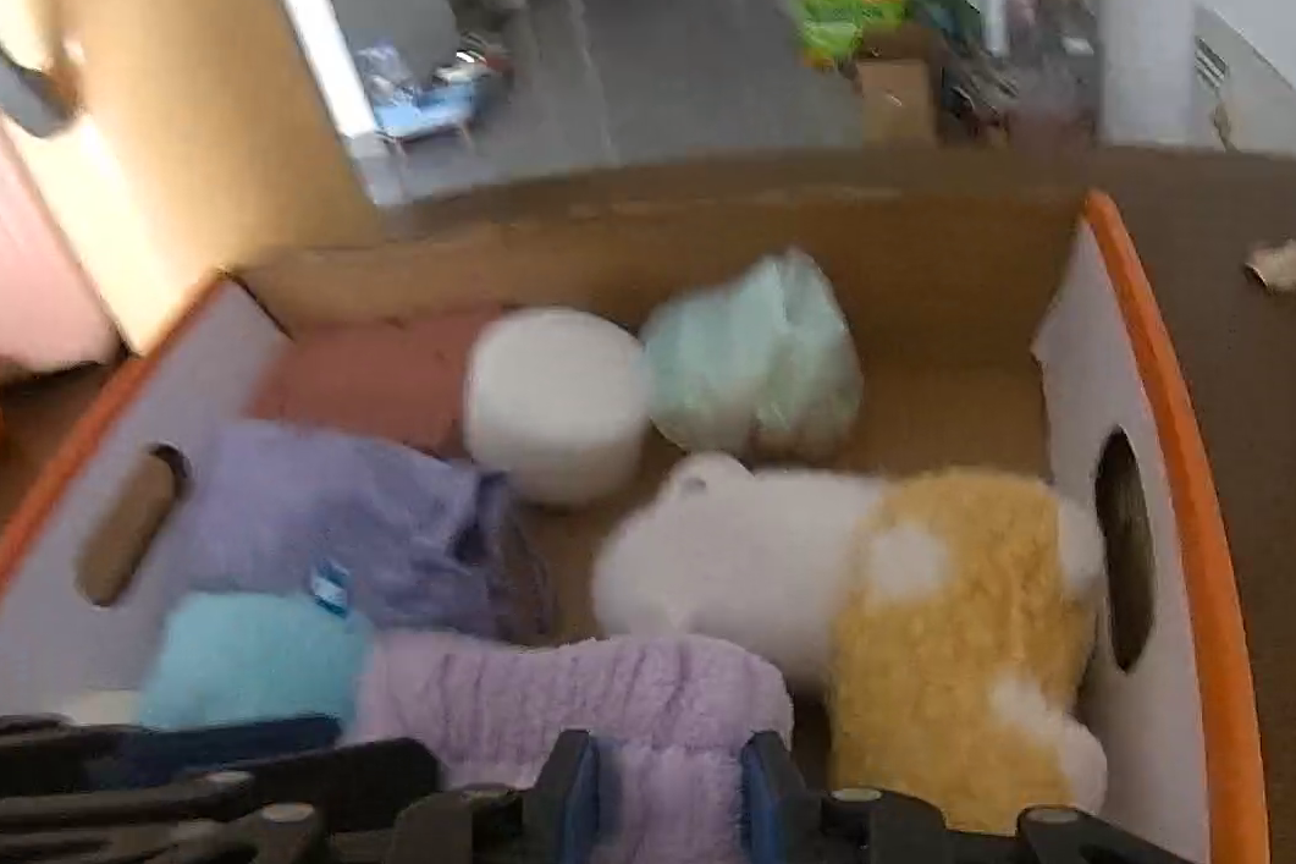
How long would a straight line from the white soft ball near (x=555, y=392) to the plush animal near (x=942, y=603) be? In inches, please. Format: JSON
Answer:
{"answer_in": 5.5}
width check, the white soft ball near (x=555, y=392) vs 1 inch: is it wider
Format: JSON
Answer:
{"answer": true}
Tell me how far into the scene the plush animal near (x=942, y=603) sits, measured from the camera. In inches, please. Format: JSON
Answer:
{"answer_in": 6.8}
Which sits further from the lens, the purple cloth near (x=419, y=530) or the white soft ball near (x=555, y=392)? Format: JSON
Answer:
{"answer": "white soft ball"}
